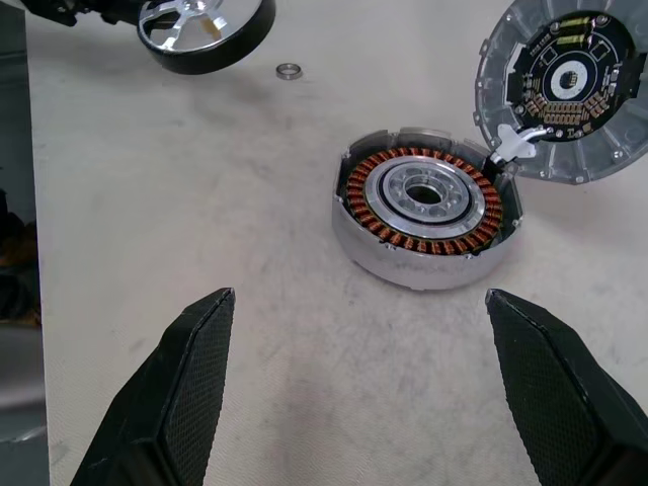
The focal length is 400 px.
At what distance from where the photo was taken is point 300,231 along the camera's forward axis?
0.689 ft

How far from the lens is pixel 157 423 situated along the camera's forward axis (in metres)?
0.062

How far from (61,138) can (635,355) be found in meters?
0.335

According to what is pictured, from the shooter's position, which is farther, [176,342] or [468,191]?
[468,191]

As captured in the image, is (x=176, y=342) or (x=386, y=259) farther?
(x=386, y=259)

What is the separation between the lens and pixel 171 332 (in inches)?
3.14

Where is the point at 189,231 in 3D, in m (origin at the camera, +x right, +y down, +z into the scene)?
(-0.066, -0.006, 0.208)

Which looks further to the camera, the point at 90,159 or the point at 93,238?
the point at 90,159

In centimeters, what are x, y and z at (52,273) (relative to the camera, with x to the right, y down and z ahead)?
(-12.6, 1.5, 19.0)

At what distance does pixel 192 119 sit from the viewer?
0.279 m

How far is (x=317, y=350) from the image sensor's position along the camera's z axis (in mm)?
165

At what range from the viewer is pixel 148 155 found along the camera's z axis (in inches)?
9.87

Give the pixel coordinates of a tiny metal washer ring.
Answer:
[291, 71]

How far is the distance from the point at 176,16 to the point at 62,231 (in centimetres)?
13.8

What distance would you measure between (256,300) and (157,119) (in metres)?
0.169

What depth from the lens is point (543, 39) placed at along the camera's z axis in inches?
6.81

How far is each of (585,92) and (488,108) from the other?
43 millimetres

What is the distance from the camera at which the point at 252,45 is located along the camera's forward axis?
8.99 inches
